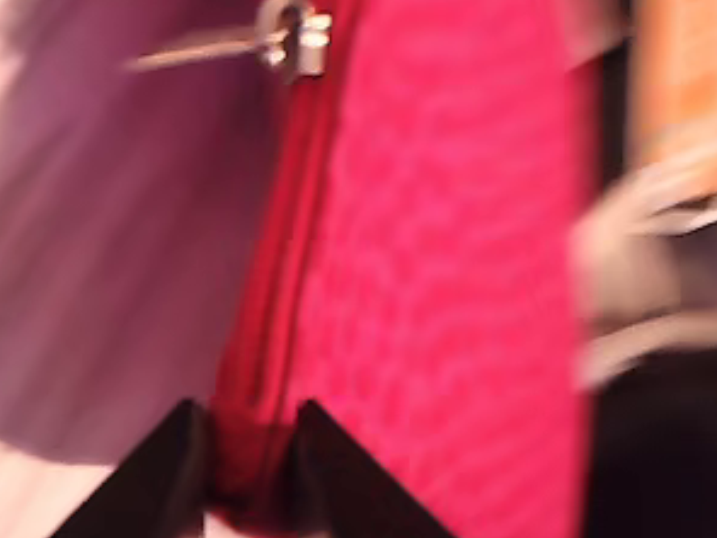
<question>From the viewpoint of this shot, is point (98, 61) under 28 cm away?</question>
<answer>yes</answer>
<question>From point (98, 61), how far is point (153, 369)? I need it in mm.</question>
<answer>I'd say 59 mm.</answer>
